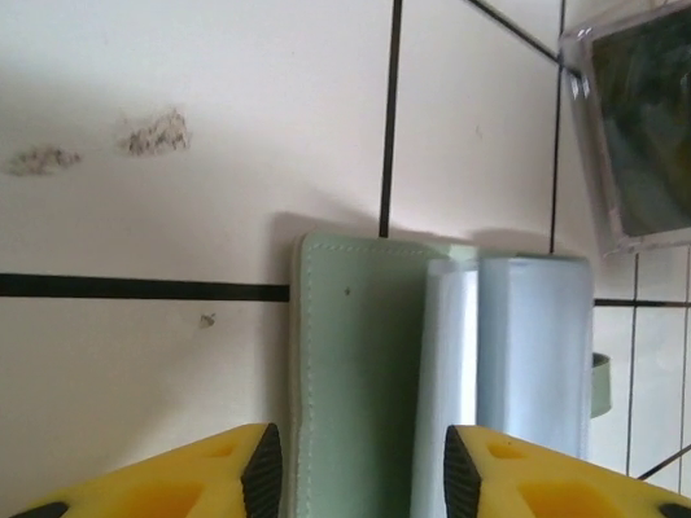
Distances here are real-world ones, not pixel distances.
measured distance the point at (686, 282) to the point at (651, 105): 18.5 centimeters
distance between the point at (376, 18) and the point at (323, 312): 8.2 centimeters
the point at (248, 385) / the point at (348, 153) distance: 6.3 centimeters
the point at (248, 385) z distance from camera: 11.5 centimeters
the point at (651, 105) observed depth: 21.0 centimeters
the point at (323, 312) camera range: 12.6 centimeters
the point at (686, 282) distance to camera: 34.1 centimeters
